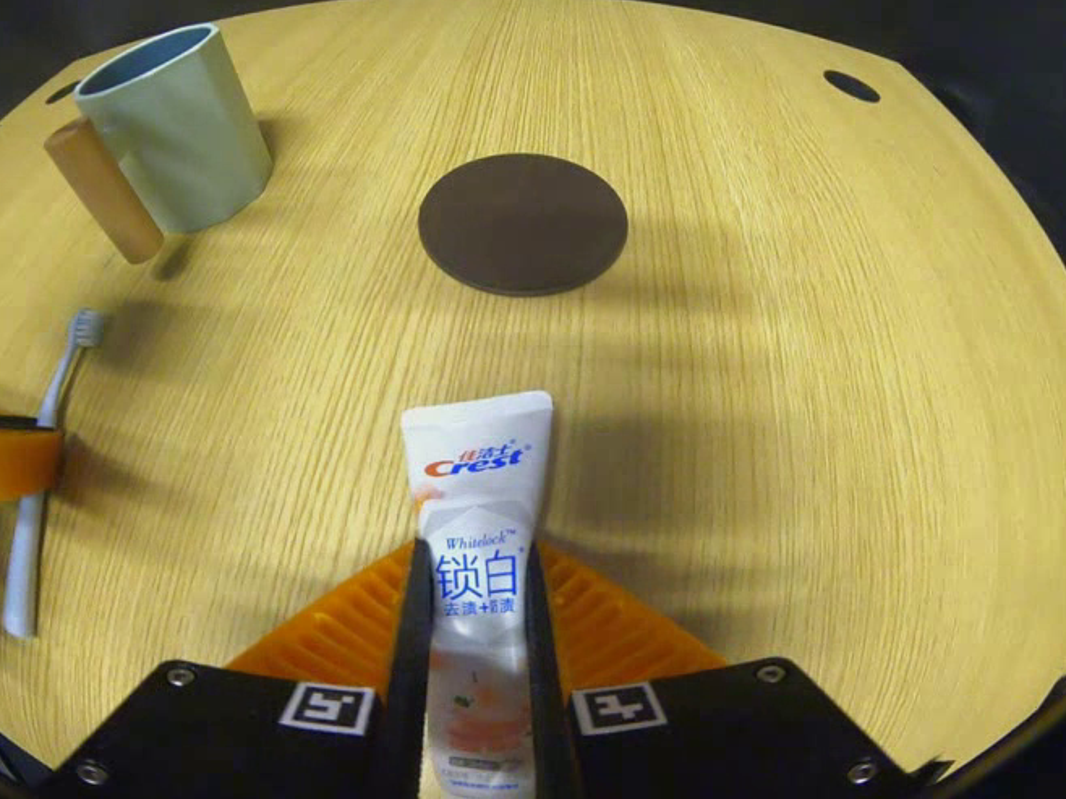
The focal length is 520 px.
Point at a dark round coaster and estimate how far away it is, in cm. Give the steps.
Location: (524, 222)
Endpoints: (418, 225), (627, 225)
Size in the image = 627 - 418 = 209 px
Real size ≈ 8.5 cm
Depth = focal length * real size / size in the image = 520 * 8.5 / 209 = 21.1 cm
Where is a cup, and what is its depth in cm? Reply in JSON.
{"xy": [179, 133], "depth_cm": 17.6}
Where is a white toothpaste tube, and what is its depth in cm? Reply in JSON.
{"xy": [475, 498], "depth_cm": 14.1}
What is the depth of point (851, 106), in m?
0.26
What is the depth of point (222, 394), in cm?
17.1
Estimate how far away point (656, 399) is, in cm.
16.0
